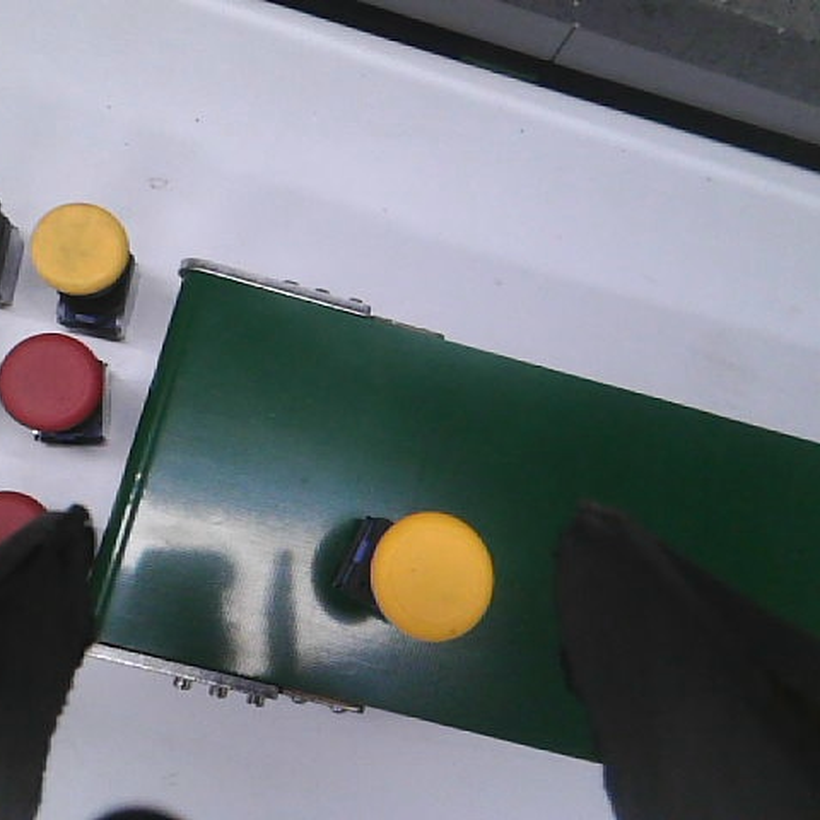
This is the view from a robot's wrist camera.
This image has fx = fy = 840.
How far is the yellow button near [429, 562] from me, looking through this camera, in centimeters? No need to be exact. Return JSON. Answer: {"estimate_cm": 25}
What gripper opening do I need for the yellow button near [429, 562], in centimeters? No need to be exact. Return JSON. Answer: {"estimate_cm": 4}
